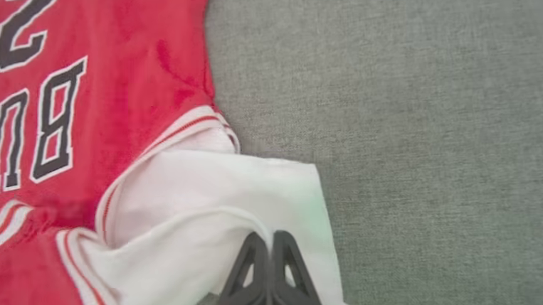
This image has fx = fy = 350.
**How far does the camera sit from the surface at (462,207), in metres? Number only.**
0.140

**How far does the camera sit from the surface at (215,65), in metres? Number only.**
0.180

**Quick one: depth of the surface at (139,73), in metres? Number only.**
0.182

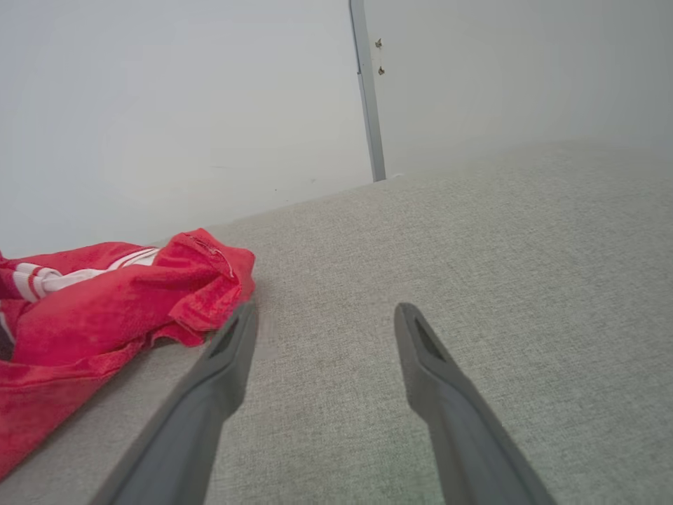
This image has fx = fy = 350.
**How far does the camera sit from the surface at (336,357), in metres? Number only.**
0.183

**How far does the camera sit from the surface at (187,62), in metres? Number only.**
0.450

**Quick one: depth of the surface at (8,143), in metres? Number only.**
0.447

